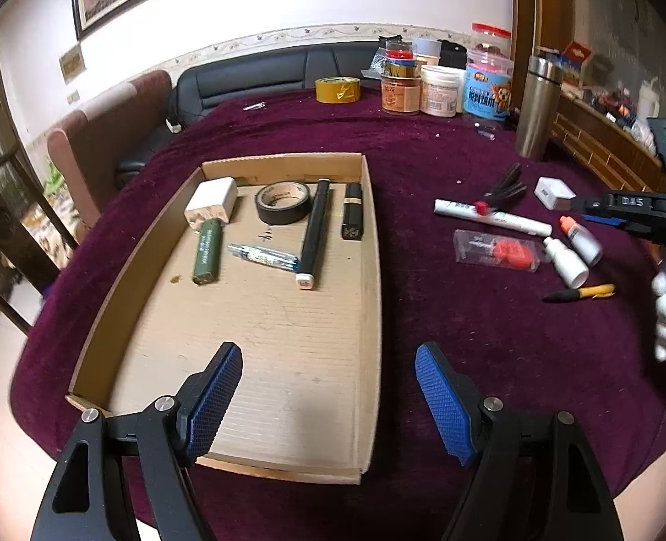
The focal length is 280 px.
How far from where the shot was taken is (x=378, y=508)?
0.11 m

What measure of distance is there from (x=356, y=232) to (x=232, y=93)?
151.1 cm

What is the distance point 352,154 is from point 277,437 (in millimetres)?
275

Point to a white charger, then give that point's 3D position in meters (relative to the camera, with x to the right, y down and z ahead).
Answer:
(211, 202), at (-0.122, -0.069, 0.259)

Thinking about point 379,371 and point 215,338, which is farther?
point 215,338

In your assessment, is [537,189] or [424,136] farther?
[424,136]

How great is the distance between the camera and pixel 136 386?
158mm

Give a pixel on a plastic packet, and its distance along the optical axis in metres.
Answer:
(494,250), 0.223 metres

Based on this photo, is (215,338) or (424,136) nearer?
(215,338)

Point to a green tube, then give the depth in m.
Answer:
(208, 251), 0.231 m

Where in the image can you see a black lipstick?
(352, 211)

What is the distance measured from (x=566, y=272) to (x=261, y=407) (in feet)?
0.93

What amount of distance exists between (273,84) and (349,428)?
5.229 feet

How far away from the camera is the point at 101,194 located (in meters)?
0.97

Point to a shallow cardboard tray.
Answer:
(371, 312)

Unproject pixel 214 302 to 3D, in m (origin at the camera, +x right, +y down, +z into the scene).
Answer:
(-0.094, 0.025, 0.208)

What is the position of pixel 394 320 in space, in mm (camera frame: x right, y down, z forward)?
(44, 36, 194)

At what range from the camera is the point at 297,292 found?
0.696ft

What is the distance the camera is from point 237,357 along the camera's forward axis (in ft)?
0.34

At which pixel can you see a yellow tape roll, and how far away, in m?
[339, 90], 0.541 m

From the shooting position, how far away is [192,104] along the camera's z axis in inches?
49.70

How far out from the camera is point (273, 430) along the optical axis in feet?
0.47

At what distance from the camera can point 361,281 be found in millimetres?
218
